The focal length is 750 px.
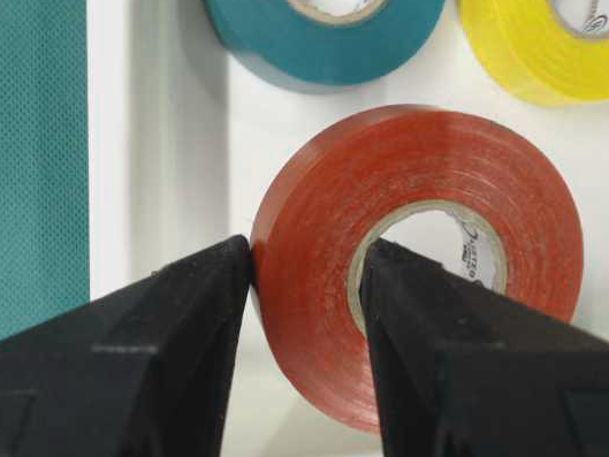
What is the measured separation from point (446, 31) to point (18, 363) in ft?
0.646

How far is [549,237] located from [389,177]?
0.127 feet

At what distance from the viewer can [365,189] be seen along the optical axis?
15.6 cm

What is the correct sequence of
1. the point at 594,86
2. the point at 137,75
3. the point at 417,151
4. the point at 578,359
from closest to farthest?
1. the point at 578,359
2. the point at 417,151
3. the point at 137,75
4. the point at 594,86

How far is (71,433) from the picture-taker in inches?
2.75

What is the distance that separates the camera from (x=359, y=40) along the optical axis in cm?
21.2

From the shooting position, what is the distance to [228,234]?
22.4 cm

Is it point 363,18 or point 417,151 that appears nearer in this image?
point 417,151

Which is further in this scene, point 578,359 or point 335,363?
point 335,363

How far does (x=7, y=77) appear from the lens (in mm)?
205

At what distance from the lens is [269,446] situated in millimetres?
197

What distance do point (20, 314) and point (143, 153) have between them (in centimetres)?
6.1

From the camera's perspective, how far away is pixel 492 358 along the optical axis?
82 millimetres

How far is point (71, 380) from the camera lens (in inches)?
3.04

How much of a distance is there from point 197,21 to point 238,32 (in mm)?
21

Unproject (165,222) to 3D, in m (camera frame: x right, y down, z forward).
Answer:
(-0.040, -0.002, 0.215)

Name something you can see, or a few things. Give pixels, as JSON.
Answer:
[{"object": "red tape roll", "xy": [417, 252]}]

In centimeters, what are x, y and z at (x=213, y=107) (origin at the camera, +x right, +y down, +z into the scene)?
(-2.7, -3.6, 22.1)
